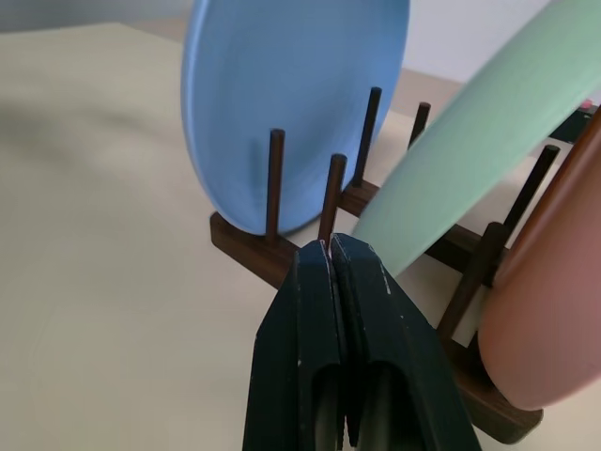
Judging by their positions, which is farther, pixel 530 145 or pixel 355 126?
pixel 355 126

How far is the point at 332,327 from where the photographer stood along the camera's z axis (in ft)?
0.21

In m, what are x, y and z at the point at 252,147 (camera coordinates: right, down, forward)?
(-0.024, -0.046, 0.210)

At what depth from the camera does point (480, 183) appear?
0.328 feet

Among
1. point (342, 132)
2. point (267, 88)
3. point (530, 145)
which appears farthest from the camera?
point (342, 132)

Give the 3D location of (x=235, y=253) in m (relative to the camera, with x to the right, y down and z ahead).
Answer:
(-0.039, 0.017, 0.244)

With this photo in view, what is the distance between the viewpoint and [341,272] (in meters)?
0.08

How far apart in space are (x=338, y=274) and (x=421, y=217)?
0.149 ft

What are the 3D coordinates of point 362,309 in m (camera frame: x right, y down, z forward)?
(0.012, 0.014, 0.064)

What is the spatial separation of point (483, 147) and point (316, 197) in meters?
0.18

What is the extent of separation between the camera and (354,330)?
0.06m

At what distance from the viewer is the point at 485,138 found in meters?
0.10

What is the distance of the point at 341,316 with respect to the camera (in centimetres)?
7.0

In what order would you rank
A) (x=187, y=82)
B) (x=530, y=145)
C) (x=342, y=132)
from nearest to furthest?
(x=530, y=145) < (x=187, y=82) < (x=342, y=132)

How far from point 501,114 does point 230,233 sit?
0.18 metres

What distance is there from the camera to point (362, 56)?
0.27 meters

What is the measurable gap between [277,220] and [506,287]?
127 millimetres

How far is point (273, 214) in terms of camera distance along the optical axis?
220 mm

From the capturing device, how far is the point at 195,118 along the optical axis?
0.15m

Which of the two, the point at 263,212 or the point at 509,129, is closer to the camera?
the point at 509,129

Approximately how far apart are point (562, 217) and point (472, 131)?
0.04m

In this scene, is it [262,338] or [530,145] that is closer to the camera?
[262,338]
